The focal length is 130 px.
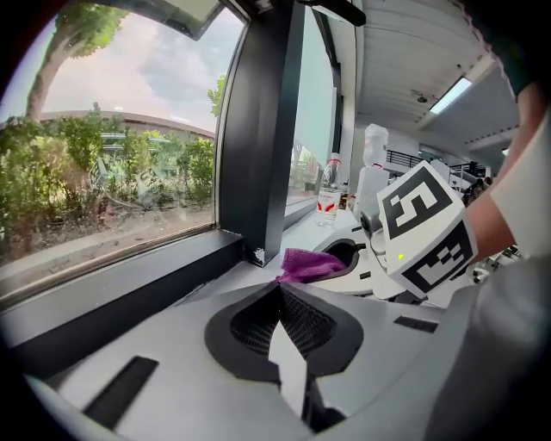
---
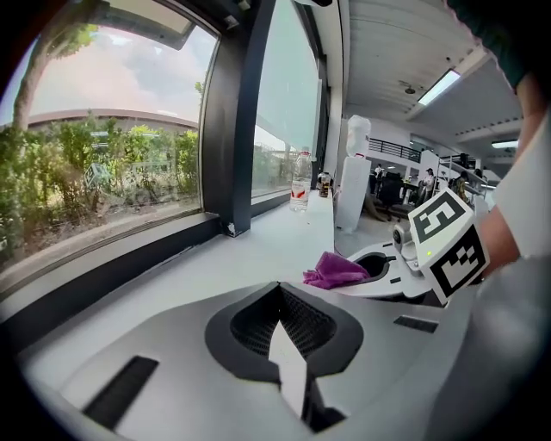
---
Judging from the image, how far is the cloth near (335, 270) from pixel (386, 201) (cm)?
About 377.4 cm.

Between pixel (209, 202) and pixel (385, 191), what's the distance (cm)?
About 382.0 cm.

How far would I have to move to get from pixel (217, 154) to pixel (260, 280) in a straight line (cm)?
About 28.6 cm.

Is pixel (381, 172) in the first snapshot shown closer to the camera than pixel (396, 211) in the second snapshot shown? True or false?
True.

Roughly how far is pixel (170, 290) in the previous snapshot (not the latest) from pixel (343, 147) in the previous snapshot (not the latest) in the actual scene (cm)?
About 293.9 cm.

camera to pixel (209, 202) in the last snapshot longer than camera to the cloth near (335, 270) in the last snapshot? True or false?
True.

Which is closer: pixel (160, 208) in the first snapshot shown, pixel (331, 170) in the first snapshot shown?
Pixel (160, 208) in the first snapshot shown.

